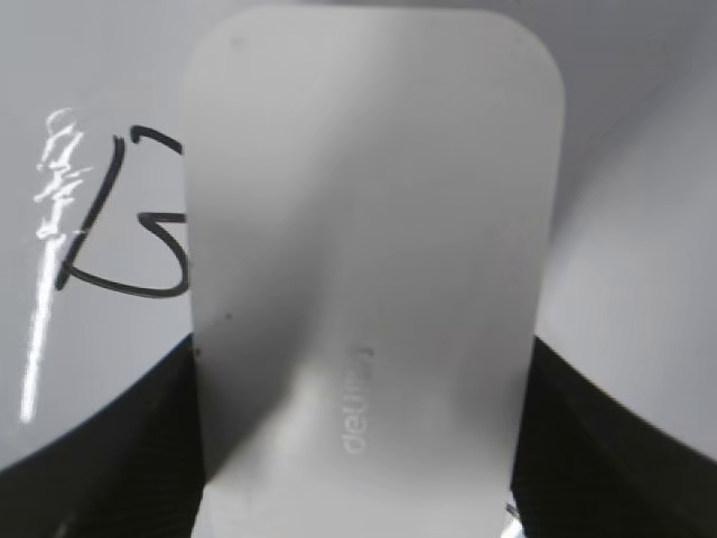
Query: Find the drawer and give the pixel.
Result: No drawer in view, so I can't say.
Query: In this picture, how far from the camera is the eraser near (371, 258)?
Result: I'd estimate 9.1cm.
